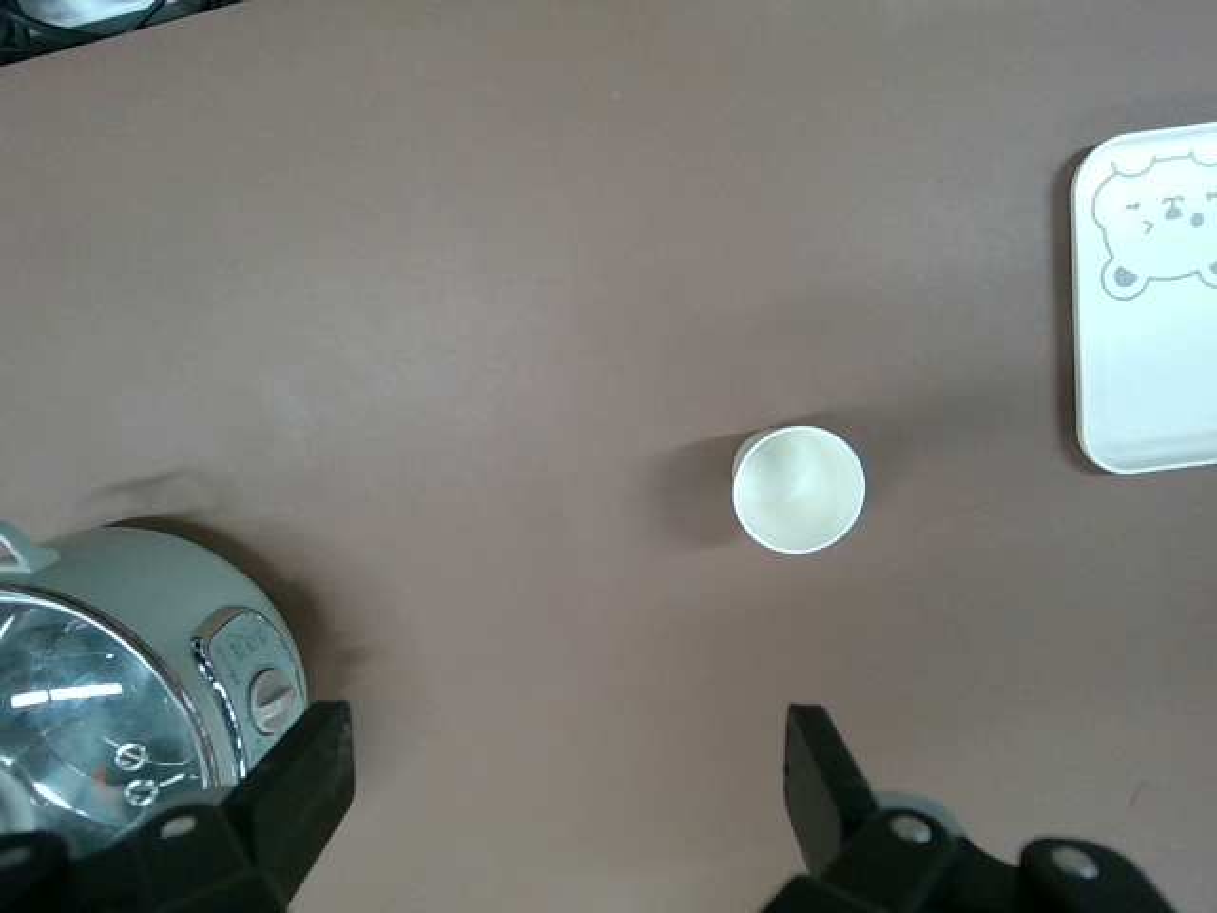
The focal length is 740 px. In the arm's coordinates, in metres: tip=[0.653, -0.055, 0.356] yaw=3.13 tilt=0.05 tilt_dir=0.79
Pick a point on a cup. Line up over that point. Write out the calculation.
Cup: pixel (795, 476)
Spot straight below the gripper: (617, 490)
Offset right in the picture: about 0.125 m
Offset up in the picture: about 0.008 m
Picture right, in the arm's axes = (cos(yaw), sin(yaw)) = (cos(3.13), sin(3.13)) = (-1.000, 0.012)
Picture up, in the arm's axes = (-sin(yaw), cos(yaw)) = (-0.012, -1.000)
Move = offset right * picture right + offset up * picture up = 0.125 * (-1.000, 0.012) + 0.008 * (-0.012, -1.000) = (-0.125, -0.007) m
Target = tip + move = (0.653, -0.055) + (-0.125, -0.007) = (0.528, -0.062) m
Distance to move = sqrt((-0.125)^2 + (-0.007)^2) = 0.125 m
Lined up to begin with (within 0.02 m)? 0.125 >= 0.02, so no
